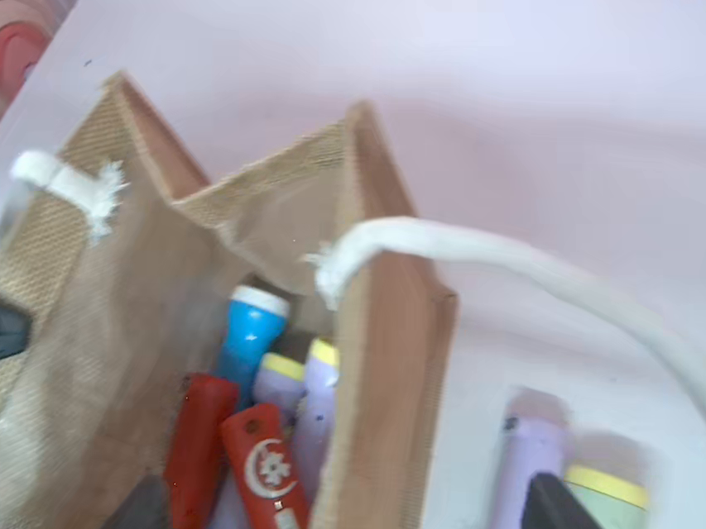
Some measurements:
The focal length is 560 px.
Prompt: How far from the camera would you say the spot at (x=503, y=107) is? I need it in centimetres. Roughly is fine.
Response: Approximately 50 cm

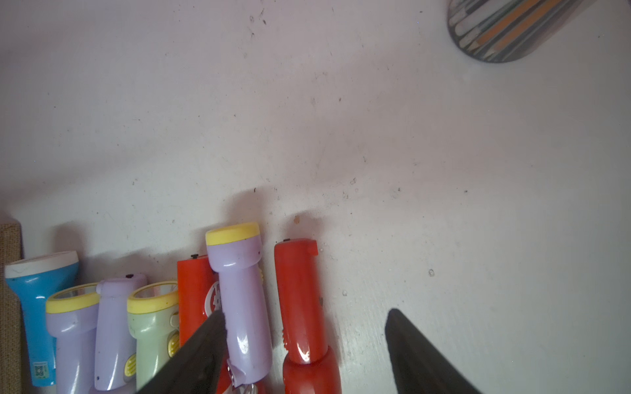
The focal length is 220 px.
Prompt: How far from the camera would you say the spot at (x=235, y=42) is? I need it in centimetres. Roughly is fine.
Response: Approximately 24 cm

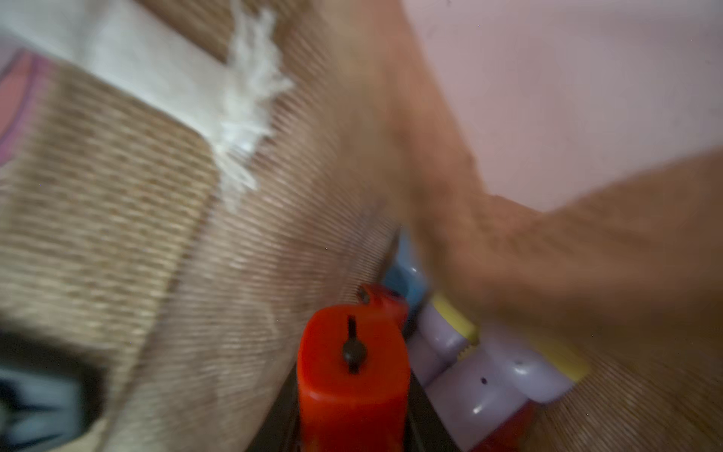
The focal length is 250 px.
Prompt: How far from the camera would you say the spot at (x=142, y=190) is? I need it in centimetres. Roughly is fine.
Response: Approximately 6 cm

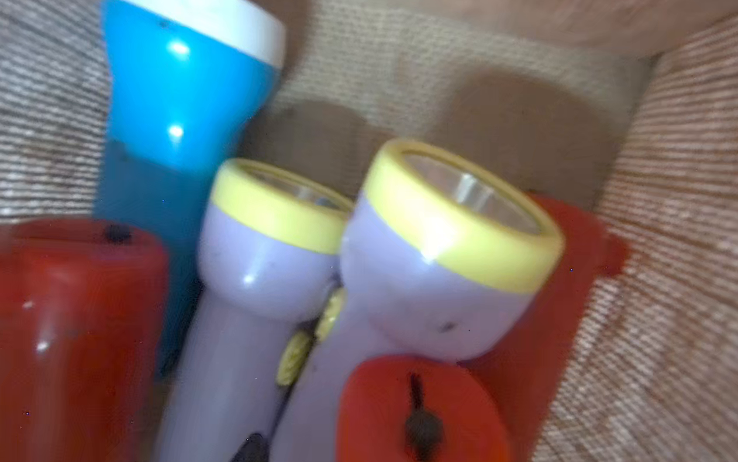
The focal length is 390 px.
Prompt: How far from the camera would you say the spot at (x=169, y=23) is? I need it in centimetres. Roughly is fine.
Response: Approximately 9 cm

